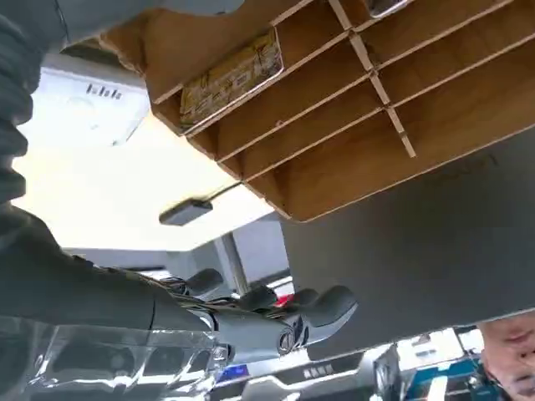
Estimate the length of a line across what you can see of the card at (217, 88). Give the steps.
Physical size ≈ 5.5 cm
Edges: (179, 114), (280, 47)
Size in the image = √((280 - 179)² + (114 - 47)²) = 121 px
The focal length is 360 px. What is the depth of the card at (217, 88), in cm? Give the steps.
Depth = focal length × physical size / size in the image = 360 × 5.5 / 121 = 16.4 cm
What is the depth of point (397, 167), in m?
0.25
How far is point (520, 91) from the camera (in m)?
0.23
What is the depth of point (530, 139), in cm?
29.4
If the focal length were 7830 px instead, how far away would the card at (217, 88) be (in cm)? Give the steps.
Depth = focal length × physical size / size in the image = 7830 × 5.5 / 121 = 355.9 cm
